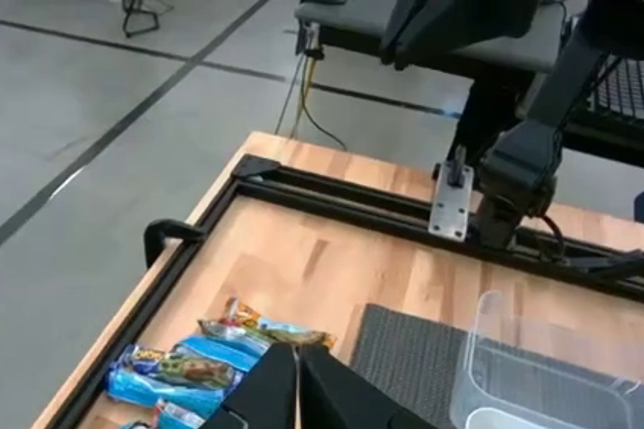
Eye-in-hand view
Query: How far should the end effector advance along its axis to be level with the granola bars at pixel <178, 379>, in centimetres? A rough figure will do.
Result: Ignoring sideways offset, the granola bars at pixel <178, 379> is ahead of the fingertips along the gripper's pointing direction by 34 cm.
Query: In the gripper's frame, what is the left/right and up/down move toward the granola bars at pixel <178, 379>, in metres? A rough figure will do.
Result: The sideways and vertical offset from the gripper's axis to the granola bars at pixel <178, 379> is 0.09 m left and 0.21 m down.
